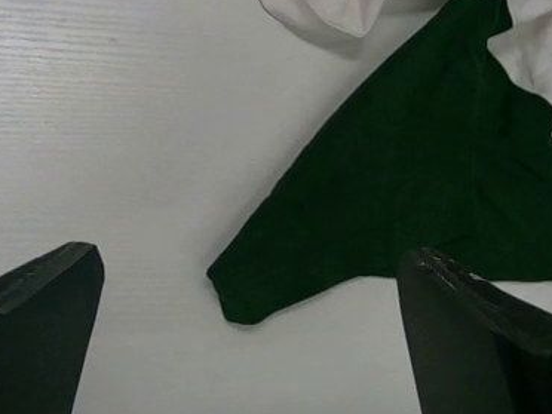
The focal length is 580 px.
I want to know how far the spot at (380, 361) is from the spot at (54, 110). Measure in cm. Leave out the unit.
23.6

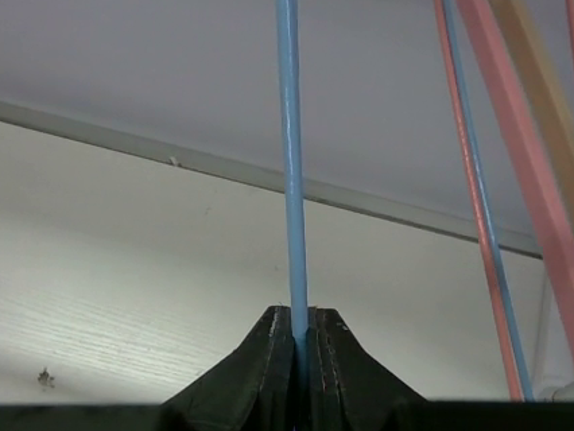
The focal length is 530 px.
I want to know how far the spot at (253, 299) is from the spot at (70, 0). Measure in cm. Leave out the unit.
32.5

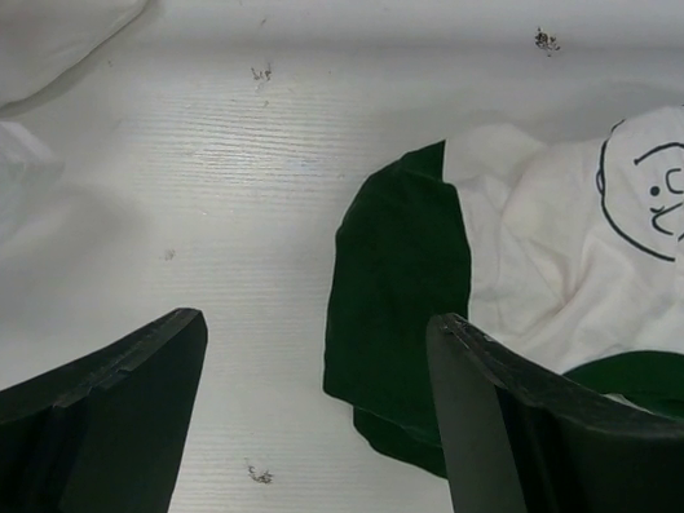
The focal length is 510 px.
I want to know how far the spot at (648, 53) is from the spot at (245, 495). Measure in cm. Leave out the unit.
41.5

